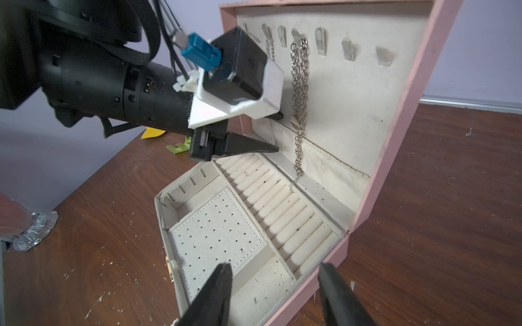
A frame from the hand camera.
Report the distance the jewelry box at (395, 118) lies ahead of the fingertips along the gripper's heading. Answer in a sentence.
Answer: Projected onto the approach axis, the distance from the fingertips to the jewelry box at (395, 118) comes to 5.0 centimeters.
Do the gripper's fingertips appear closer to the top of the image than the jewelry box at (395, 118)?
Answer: No.
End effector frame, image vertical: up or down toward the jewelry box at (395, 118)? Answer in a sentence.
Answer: Seen from the hand camera, aiming at the jewelry box at (395, 118) calls for a shift up.
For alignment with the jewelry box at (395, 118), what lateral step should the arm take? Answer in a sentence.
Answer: I need to move sideways to line up with the jewelry box at (395, 118), and the move is 7.9 centimeters to the right.
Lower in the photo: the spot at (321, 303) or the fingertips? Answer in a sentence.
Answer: In the photo, the spot at (321, 303) appears lower than the fingertips.
